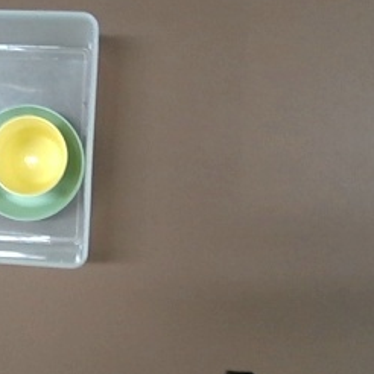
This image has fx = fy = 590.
**Question:** What depth does the camera see the cup located at x=29, y=152 at? [cm] Answer in a sentence.
**Answer:** In this image, the depth of the cup located at x=29, y=152 is roughly 56.6 centimeters.

**Question:** please estimate depth for the bowl located at x=8, y=195
[cm] Answer in a sentence.
**Answer:** The bowl located at x=8, y=195 sits 58.4 centimeters from the camera.

**Question:** From the camera, how far is pixel x=123, y=19? [cm] Answer in a sentence.
**Answer:** The scene depth at pixel x=123, y=19 is 63.9 centimeters.

